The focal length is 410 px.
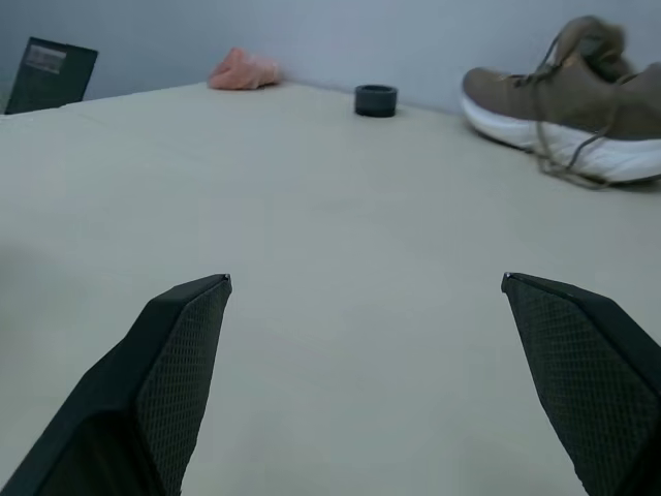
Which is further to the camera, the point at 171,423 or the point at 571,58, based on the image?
the point at 571,58

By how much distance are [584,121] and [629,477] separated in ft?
1.447

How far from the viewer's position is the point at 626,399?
0.061 m

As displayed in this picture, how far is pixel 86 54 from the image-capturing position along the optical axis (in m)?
0.862

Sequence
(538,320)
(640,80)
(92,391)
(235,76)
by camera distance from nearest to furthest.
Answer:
1. (92,391)
2. (538,320)
3. (640,80)
4. (235,76)

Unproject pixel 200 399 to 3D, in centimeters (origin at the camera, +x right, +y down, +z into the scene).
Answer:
(-2.4, 2.9, 7.9)

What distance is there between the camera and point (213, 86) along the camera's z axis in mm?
737

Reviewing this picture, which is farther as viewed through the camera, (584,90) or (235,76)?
(235,76)

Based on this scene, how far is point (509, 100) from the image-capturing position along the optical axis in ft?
1.563

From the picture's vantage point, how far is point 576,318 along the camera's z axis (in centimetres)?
7.3

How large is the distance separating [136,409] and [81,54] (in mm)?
1055

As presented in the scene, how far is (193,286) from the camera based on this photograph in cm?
8.8

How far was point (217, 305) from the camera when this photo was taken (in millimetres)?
93

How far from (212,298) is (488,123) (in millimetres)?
495

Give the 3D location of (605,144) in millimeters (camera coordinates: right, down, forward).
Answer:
(272, -101, 392)

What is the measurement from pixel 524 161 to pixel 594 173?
7.5 cm

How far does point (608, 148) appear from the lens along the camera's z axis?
1.273 ft

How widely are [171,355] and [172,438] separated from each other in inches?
0.53

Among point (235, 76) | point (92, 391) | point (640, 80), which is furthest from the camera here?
point (235, 76)

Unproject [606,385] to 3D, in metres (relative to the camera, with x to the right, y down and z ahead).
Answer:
(0.045, 0.022, 0.065)

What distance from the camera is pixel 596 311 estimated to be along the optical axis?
0.072 metres

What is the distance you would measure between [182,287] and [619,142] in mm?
445

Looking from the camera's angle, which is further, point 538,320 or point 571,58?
point 571,58
